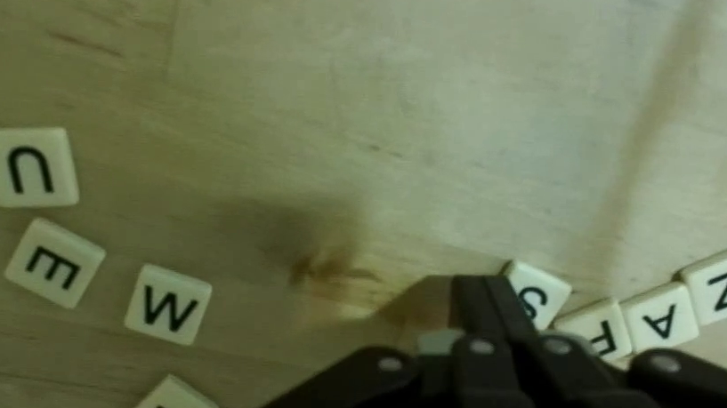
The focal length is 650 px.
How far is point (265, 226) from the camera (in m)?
0.168
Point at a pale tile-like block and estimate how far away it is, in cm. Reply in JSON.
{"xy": [55, 260], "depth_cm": 16.4}
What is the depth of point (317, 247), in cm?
17.2
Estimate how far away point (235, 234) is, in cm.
16.9
